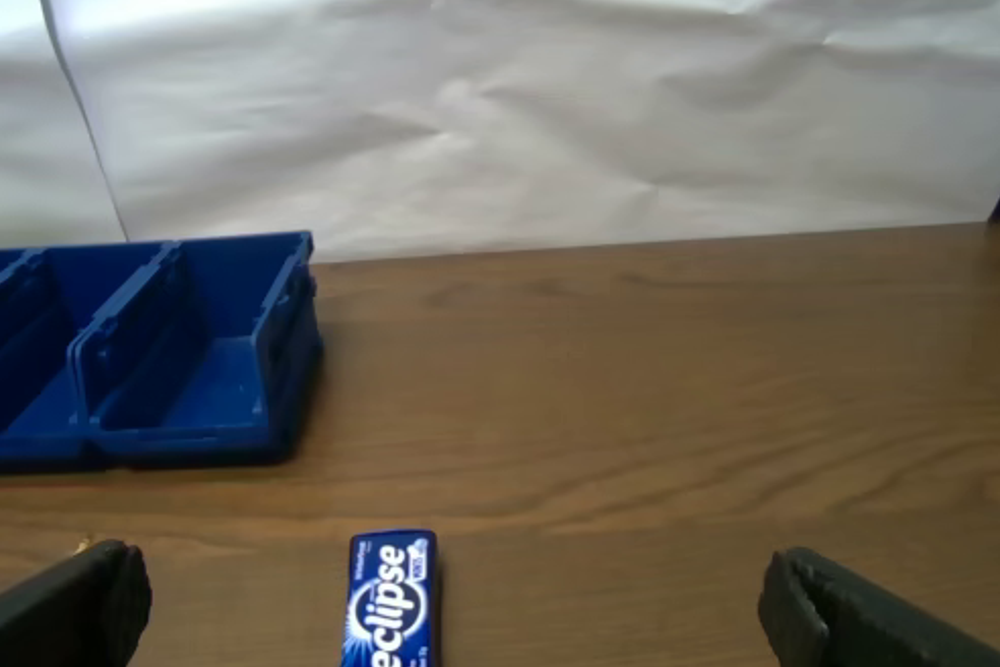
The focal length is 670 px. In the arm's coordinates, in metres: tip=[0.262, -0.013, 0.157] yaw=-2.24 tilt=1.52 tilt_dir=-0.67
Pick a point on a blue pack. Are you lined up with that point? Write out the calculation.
Blue pack: pixel (387, 613)
Spot straight below the gripper: below the image
Error right in the image ~ -0.039 m
Error up in the image ~ 0.098 m
Image right, in the arm's axes = (cos(yaw), sin(yaw)) = (cos(-2.24), sin(-2.24)) = (-0.620, -0.784)
Image up, in the arm's axes = (-sin(yaw), cos(yaw)) = (0.784, -0.620)
Move = error right * image right + error up * image up = -0.039 * (-0.620, -0.784) + 0.098 * (0.784, -0.620) = (0.101, -0.030) m
Goal = tip + move = (0.262, -0.013) + (0.101, -0.030) = (0.363, -0.043) m
Distance to move = sqrt(0.101**2 + (-0.030)**2) = 0.105 m
Lined up (within 0.02 m)? 0.105 >= 0.02, so no
